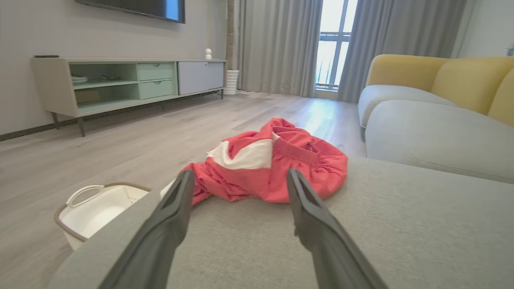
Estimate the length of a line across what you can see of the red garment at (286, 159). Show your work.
Real span ~ 22.8 cm
Edges: (205, 161), (347, 159)
Apparent span = sqrt((347 - 205)**2 + (161 - 159)**2) = 142 px
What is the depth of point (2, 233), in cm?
74.6
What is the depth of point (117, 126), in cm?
187.3
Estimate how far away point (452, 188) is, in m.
0.349
